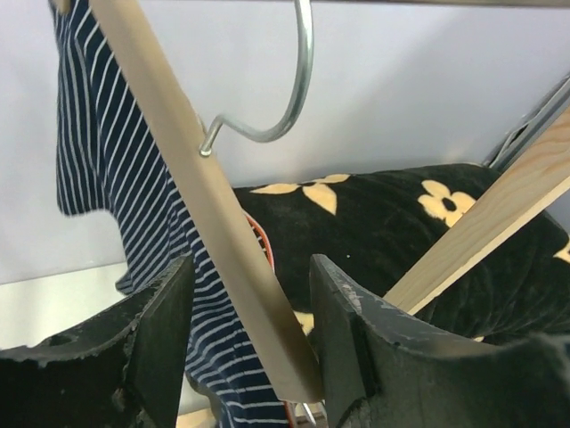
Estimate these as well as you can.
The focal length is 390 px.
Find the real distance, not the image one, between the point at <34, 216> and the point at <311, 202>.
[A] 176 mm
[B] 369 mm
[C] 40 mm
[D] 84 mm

[B] 369 mm

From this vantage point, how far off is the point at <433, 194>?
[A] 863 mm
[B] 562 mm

[B] 562 mm

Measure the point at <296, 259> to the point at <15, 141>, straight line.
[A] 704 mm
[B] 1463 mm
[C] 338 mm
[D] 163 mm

[C] 338 mm

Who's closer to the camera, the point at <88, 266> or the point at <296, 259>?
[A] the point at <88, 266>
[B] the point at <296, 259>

[B] the point at <296, 259>

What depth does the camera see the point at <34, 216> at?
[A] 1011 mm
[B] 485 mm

[B] 485 mm

